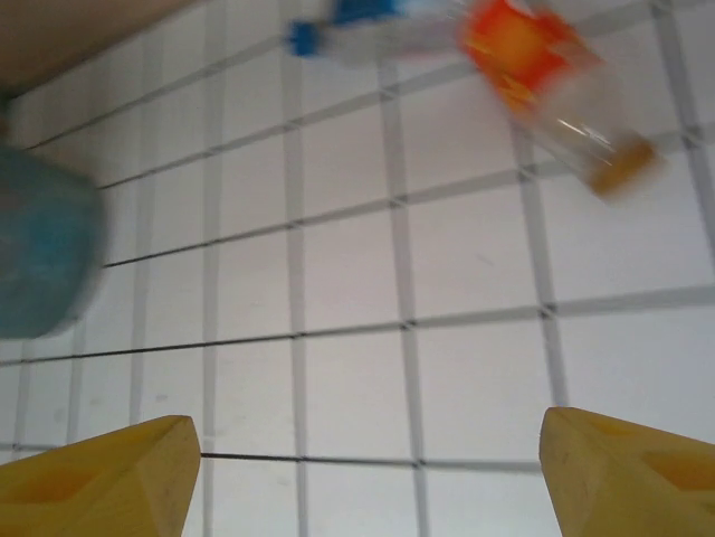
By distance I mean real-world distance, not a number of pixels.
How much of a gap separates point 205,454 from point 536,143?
38.4 centimetres

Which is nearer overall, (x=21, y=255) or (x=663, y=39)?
(x=663, y=39)

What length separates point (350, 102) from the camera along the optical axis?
0.399m

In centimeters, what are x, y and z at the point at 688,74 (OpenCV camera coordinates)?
(21.7, -13.0, 28.6)

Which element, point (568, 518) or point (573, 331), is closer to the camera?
point (568, 518)

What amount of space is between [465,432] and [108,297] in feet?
1.352

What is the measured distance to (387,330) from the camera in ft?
1.132

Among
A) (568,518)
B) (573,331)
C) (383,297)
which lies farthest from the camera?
(383,297)

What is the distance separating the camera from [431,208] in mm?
347

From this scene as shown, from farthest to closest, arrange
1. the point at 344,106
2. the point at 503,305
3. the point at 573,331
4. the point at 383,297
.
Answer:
the point at 344,106, the point at 383,297, the point at 503,305, the point at 573,331

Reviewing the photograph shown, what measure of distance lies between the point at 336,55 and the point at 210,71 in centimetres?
18.3

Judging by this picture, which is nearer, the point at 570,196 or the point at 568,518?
the point at 568,518

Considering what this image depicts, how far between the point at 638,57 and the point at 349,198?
23.2 centimetres

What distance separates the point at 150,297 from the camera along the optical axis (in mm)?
467

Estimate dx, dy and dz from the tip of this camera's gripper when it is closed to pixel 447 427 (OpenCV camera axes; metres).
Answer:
(0.062, 0.075, 0.219)

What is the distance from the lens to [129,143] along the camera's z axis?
53.0 centimetres

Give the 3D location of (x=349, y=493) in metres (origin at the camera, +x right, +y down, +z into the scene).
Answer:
(-0.006, 0.168, 0.335)

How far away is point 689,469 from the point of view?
0.225ft

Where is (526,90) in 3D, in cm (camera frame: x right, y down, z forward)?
(10.7, -11.5, 27.6)

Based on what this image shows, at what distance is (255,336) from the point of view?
0.398 meters

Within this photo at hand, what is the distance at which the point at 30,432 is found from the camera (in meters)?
0.514

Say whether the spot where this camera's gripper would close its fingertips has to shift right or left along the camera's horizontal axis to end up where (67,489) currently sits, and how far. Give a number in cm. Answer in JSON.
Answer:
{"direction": "left", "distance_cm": 4.8}

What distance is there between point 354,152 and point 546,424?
1.082 feet

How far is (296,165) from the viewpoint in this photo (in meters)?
0.412

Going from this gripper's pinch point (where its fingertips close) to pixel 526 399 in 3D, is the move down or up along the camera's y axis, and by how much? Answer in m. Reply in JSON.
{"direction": "down", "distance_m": 0.050}

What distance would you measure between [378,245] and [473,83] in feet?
0.490

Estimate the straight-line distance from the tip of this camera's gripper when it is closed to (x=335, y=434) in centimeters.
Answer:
27.2
